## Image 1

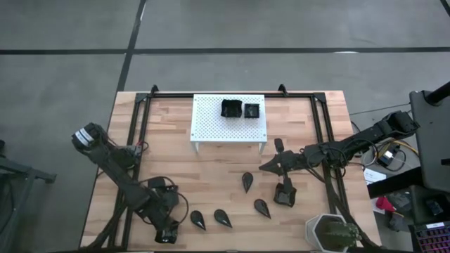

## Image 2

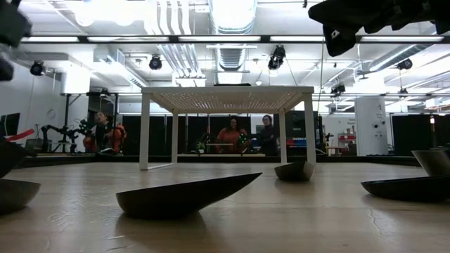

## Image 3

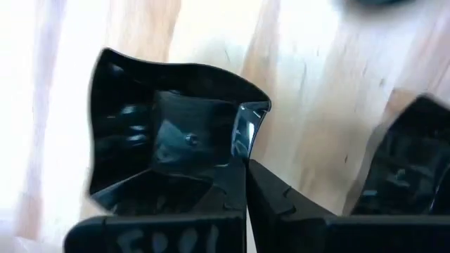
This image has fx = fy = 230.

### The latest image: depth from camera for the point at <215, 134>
12.8 centimeters

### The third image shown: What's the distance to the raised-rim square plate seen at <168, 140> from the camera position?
13.2 centimeters

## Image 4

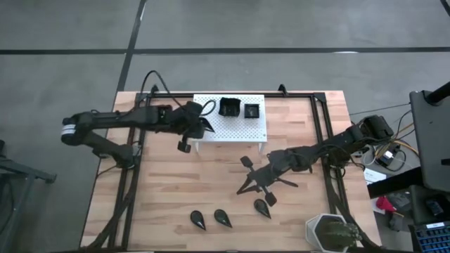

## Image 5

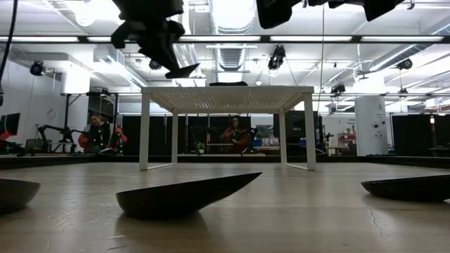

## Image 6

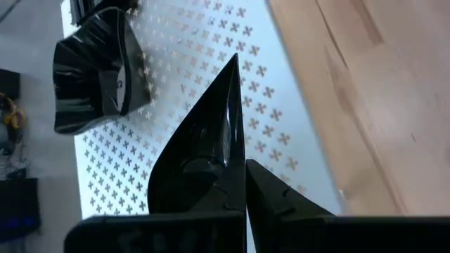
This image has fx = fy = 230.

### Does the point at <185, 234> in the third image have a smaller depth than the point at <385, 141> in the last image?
yep

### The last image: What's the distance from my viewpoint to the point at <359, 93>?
25.9 centimeters

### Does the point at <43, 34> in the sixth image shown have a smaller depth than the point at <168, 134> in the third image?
nope

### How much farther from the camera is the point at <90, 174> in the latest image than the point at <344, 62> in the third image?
9.1 centimeters

